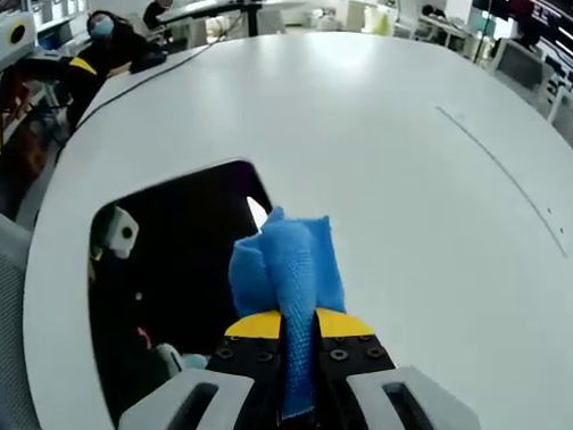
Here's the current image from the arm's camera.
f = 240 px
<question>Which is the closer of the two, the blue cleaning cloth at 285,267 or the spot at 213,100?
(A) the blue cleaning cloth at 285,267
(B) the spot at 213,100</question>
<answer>(A) the blue cleaning cloth at 285,267</answer>
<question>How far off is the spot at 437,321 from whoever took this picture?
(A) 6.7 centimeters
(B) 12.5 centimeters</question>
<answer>(B) 12.5 centimeters</answer>
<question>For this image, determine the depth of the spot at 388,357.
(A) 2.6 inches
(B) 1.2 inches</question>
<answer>(A) 2.6 inches</answer>
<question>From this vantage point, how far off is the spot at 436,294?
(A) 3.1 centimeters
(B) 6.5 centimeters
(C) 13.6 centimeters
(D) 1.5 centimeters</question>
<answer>(C) 13.6 centimeters</answer>
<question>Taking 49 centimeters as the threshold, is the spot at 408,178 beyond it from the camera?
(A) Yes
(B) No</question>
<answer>(B) No</answer>
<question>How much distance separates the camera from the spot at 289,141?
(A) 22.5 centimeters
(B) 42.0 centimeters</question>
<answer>(A) 22.5 centimeters</answer>
